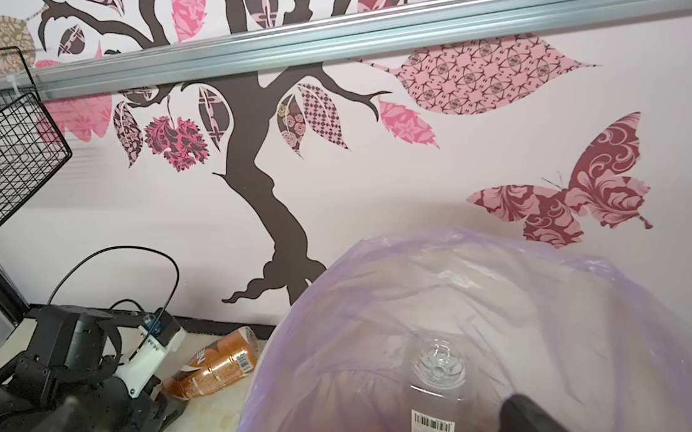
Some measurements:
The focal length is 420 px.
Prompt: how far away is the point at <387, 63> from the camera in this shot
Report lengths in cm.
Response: About 41.9cm.

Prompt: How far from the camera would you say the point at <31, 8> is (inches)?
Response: Estimated at 16.3in.

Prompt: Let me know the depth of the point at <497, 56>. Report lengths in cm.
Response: I'd say 40.5cm.

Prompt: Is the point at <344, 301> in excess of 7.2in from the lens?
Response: yes

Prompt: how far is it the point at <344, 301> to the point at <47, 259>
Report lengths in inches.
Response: 25.2in or so.

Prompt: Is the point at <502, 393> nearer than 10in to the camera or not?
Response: no

